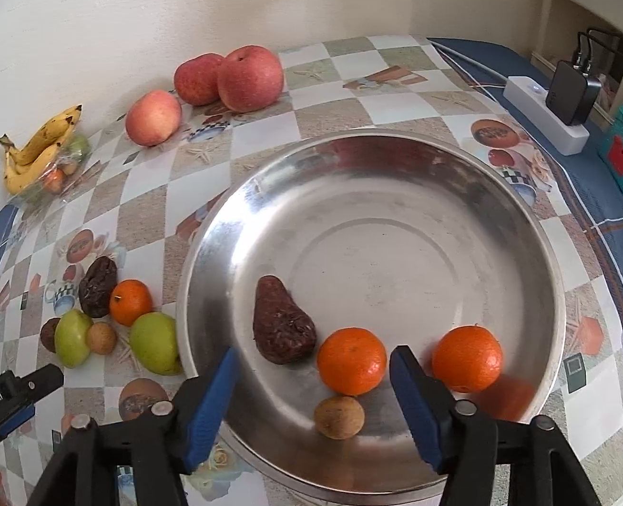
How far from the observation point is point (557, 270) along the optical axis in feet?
0.436

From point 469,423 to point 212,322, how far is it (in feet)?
0.503

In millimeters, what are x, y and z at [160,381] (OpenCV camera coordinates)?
(-110, 91, 177)

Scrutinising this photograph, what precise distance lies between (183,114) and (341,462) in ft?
1.397

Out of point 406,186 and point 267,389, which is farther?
point 406,186

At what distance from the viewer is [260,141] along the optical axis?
26.5 centimetres

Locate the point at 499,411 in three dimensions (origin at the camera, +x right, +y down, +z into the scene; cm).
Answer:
(10.5, 8.6, 12.0)

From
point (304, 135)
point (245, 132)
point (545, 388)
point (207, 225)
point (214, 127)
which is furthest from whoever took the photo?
point (214, 127)

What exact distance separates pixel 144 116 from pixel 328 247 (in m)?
0.271

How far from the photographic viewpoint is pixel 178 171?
0.882 ft

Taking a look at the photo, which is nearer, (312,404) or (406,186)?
(312,404)

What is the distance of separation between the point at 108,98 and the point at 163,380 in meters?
0.488

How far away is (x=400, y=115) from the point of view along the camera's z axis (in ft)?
0.819

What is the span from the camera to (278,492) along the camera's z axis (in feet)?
0.431

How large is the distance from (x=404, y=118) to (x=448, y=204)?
0.335 ft

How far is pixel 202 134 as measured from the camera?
30.0 centimetres

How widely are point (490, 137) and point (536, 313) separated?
170 mm

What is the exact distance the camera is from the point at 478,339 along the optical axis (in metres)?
0.127

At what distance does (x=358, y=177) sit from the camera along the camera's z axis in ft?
0.719

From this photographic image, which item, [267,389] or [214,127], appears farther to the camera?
[214,127]

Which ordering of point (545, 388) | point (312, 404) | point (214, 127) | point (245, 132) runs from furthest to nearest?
point (214, 127), point (245, 132), point (312, 404), point (545, 388)

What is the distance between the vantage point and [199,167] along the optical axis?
26.4 centimetres

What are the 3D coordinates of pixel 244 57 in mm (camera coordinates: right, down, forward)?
(-73, -218, 266)
